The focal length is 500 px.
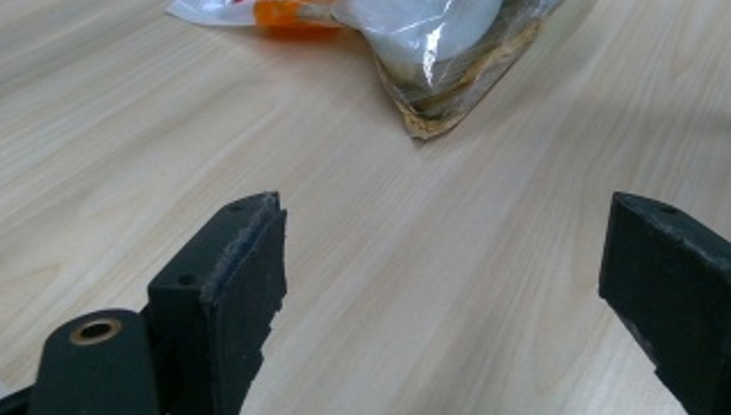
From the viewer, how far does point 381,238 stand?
0.644 feet

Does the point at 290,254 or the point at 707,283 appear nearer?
the point at 707,283

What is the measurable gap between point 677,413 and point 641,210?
0.338 feet

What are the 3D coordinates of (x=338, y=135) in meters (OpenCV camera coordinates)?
(-0.012, -0.034, 0.232)

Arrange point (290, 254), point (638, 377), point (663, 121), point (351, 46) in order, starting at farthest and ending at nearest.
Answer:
point (351, 46), point (663, 121), point (290, 254), point (638, 377)

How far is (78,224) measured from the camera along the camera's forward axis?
0.20 meters

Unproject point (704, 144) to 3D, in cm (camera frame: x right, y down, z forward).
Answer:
(16.2, -3.0, 22.3)

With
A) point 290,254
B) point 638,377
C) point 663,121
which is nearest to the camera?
point 638,377

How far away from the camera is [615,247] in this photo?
9.5 centimetres

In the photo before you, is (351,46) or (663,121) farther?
(351,46)

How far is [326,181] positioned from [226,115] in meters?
0.07

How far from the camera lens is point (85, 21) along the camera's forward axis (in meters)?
0.30

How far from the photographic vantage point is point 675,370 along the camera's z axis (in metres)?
0.08

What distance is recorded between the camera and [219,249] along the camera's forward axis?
79 millimetres

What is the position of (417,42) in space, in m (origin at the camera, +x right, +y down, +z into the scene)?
(0.024, -0.075, 0.221)

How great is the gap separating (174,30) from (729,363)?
0.30m

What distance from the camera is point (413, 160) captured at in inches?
8.73

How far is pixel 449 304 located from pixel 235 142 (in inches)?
4.83

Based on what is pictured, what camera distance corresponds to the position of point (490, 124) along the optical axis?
0.23 m

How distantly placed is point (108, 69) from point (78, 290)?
0.441 ft

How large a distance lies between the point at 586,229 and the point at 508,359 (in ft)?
0.22

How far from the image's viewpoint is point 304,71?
263 mm
